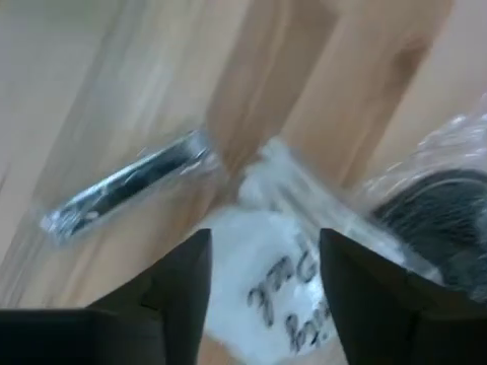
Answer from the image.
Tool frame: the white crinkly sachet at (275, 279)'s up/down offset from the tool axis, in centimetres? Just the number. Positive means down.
2.5
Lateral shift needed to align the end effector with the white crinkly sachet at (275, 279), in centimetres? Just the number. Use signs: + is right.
0.4
